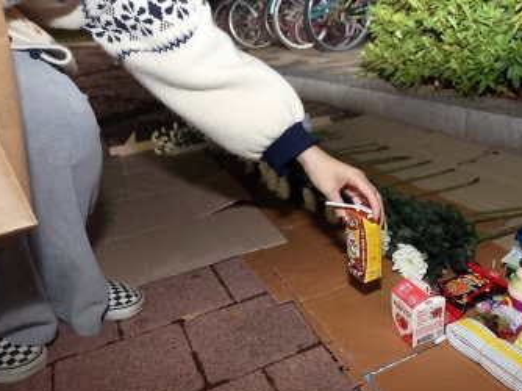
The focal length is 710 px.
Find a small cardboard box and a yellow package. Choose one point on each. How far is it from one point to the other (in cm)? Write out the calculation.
Small cardboard box: pixel (418, 313), depth ≈ 132.4 cm
Yellow package: pixel (363, 246), depth ≈ 134.5 cm
Difference in the image plane ≈ 16.0 cm
Depth difference = 134.5 - 132.4 = 2.1 cm
Straight-line distance = sqrt(difference in the image plane^2 + depth difference^2) = sqrt(16.0^2 + 2.1^2) = 16.1 cm
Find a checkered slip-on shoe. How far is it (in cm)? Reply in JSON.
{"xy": [7, 362], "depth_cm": 141.8}
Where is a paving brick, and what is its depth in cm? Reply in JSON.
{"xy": [247, 337], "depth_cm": 145.5}
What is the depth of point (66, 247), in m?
1.395
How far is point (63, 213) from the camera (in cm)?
136.3
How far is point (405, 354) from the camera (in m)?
1.354
